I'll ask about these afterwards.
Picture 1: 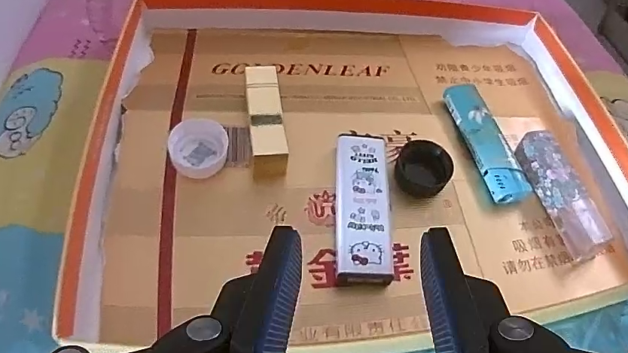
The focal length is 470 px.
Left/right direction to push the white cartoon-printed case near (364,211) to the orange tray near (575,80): right.
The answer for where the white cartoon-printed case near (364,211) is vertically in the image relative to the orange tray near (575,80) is down.
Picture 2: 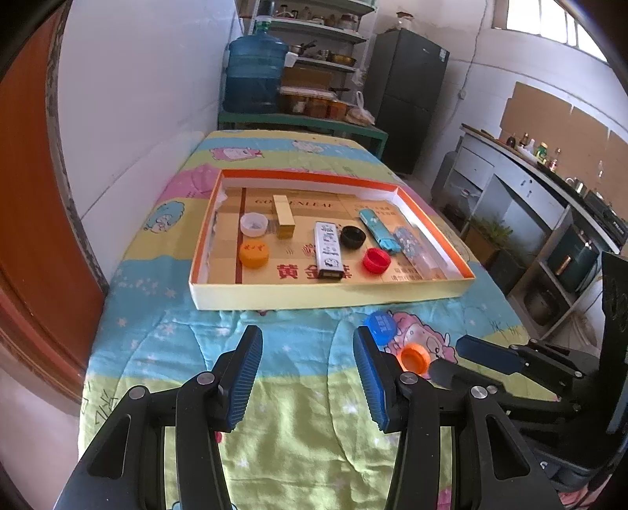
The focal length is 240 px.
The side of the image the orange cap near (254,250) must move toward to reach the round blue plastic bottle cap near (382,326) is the right.
